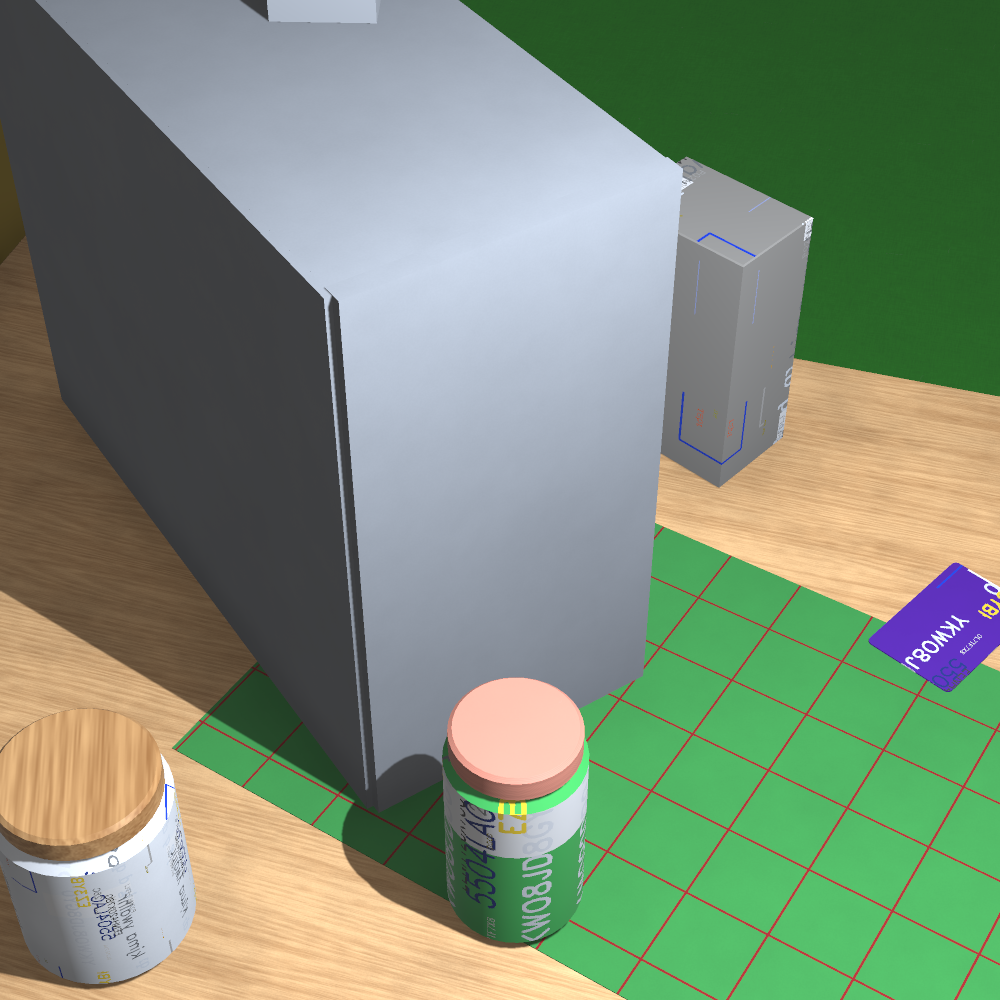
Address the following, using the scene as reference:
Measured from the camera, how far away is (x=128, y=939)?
2.709 ft

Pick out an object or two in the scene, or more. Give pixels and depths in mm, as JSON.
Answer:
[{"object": "jar", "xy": [515, 809], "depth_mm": 790}]

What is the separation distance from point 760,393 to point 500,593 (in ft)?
0.910

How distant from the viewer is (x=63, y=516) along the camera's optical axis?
1.078 metres

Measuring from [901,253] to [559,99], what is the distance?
1636 millimetres

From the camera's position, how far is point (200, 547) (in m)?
1.004

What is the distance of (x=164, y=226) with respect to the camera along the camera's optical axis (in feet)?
2.743

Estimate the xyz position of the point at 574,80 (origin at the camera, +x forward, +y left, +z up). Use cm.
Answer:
(267.3, -10.9, 61.5)

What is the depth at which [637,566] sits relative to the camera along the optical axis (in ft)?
3.020

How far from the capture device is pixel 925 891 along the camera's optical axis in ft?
2.904

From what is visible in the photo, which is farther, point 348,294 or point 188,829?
point 188,829

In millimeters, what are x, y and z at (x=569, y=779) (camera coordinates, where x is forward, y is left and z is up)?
(795, -30, -122)

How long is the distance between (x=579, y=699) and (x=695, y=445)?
20.1 cm

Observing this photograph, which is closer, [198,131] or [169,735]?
[198,131]

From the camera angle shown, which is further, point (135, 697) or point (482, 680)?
point (135, 697)

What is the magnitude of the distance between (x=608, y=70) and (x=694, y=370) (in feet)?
5.686

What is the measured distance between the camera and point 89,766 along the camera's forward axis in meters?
0.803

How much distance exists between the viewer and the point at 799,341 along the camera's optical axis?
222.7cm
